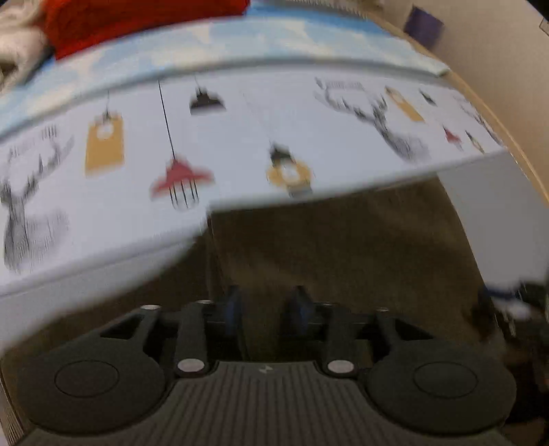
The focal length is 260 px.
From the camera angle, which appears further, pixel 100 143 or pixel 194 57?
pixel 194 57

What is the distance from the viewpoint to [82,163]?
28.1 centimetres

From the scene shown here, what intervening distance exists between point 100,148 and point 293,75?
15.46 inches

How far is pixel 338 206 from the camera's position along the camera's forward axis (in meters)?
0.239

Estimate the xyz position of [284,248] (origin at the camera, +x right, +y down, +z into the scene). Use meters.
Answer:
(0.013, 0.015, 0.209)

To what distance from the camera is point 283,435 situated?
3.9cm

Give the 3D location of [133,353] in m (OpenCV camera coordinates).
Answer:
(-0.040, 0.036, 0.061)

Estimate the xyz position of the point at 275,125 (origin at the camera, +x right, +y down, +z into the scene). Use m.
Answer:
(0.010, -0.161, 0.371)

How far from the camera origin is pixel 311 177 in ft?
1.091

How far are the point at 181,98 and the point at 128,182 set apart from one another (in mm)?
187

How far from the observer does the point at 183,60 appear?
42.4 centimetres

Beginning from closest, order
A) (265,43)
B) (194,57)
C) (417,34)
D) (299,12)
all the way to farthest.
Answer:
(194,57)
(265,43)
(299,12)
(417,34)

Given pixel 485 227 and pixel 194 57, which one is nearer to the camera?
pixel 485 227

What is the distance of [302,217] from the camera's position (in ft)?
0.745

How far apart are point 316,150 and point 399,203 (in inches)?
6.11

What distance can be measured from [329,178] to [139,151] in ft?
0.867

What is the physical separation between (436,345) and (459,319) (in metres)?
0.256

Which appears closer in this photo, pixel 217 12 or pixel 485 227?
pixel 485 227

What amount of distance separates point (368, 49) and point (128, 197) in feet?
2.761

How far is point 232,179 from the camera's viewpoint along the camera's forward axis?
1.012ft

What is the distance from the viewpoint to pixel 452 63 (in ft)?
3.075

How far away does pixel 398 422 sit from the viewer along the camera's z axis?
3.8 cm

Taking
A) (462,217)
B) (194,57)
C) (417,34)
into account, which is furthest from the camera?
(417,34)
